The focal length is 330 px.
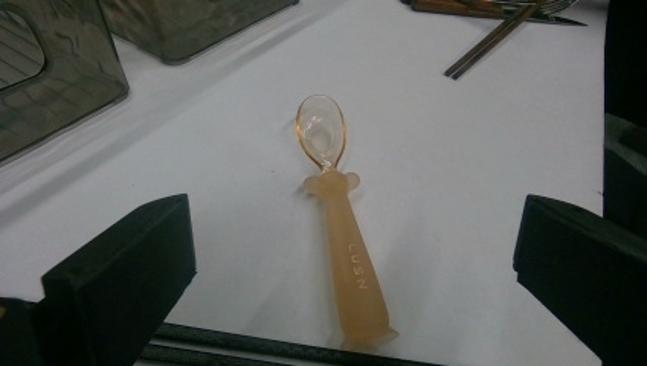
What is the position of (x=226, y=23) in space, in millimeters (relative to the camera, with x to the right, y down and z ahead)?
(-68, -112, 232)

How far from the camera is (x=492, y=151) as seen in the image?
0.209 meters

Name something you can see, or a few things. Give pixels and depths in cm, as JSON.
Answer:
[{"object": "spoon", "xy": [341, 229], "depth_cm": 14.0}]

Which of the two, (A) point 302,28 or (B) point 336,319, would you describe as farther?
(A) point 302,28

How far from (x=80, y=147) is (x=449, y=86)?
23.8 centimetres

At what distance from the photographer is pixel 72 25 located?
5.79 inches

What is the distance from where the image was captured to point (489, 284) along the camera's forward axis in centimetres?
15.0

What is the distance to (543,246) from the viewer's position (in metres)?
0.076

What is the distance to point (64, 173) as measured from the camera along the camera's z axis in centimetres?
15.4

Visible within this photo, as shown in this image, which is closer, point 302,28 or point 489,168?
point 489,168

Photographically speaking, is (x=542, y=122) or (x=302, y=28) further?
(x=302, y=28)

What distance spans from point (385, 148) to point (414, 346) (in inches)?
4.25

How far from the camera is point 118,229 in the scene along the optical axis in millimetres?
65

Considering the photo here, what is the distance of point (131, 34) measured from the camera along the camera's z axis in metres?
0.213

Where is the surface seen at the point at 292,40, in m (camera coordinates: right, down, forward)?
(-0.024, -0.111, 0.256)

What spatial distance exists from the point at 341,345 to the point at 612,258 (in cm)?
9.2

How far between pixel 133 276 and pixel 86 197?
113mm

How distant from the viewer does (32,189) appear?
14.6 centimetres
